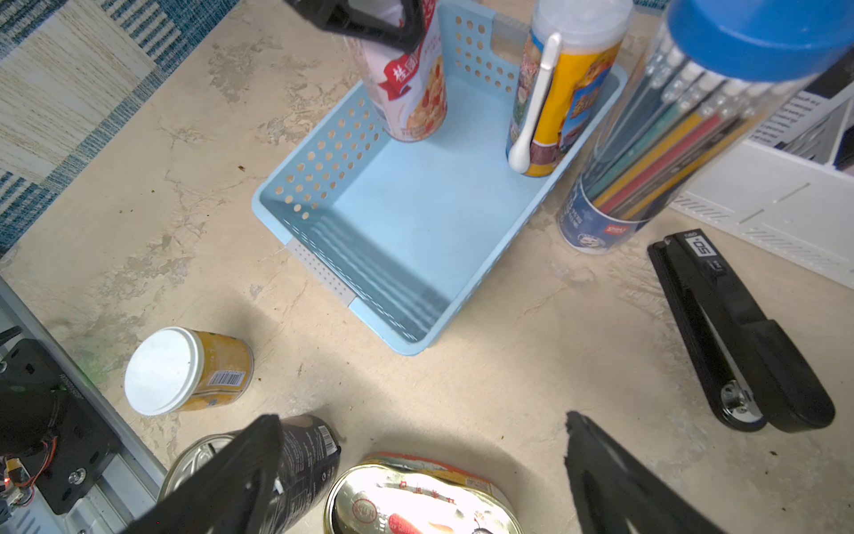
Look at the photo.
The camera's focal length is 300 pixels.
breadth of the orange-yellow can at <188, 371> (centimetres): 7
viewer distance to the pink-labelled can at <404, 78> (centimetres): 20
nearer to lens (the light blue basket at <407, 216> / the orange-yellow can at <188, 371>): orange-yellow can
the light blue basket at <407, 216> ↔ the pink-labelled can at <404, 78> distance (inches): 6
